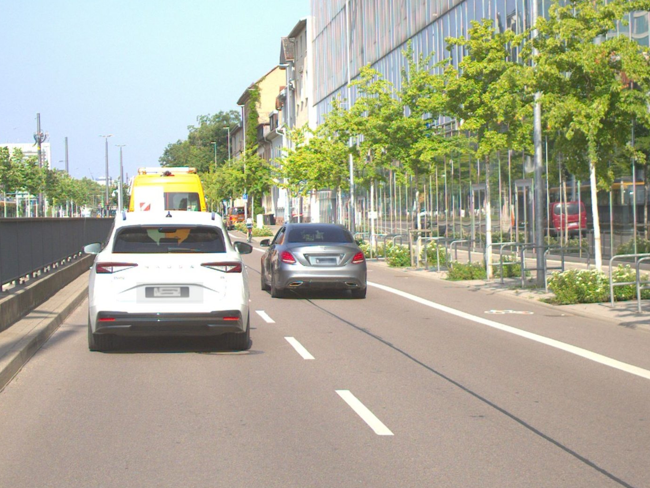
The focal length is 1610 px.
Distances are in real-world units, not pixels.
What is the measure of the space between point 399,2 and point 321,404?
65374mm

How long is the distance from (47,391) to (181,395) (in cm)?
132

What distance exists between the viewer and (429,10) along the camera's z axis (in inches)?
2728

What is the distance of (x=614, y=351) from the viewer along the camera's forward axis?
2020 cm

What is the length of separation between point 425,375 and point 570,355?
3019 millimetres

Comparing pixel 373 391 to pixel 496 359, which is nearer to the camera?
pixel 373 391

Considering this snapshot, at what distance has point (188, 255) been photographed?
677 inches

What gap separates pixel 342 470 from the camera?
1061cm

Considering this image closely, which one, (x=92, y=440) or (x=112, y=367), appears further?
(x=112, y=367)

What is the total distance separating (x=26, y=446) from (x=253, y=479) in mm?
2381

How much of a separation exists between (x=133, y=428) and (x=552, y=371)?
6266mm

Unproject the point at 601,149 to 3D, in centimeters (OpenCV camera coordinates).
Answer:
(459, -155, 2673)

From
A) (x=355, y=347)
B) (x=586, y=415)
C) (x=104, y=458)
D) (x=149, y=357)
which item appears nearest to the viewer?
(x=104, y=458)

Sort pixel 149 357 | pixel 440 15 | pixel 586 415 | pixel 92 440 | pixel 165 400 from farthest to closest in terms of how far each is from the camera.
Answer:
pixel 440 15
pixel 149 357
pixel 165 400
pixel 586 415
pixel 92 440

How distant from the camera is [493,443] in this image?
1187cm

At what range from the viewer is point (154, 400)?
571 inches

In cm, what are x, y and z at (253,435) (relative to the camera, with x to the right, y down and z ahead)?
(-54, 144, 1220)

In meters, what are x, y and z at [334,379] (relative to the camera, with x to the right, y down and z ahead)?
(0.10, 1.38, 16.48)

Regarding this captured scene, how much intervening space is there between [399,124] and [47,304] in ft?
84.2

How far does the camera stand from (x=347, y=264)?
29387mm

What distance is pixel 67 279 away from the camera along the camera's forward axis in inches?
1168

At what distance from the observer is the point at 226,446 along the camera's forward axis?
38.0 feet

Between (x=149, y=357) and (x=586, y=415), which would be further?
(x=149, y=357)
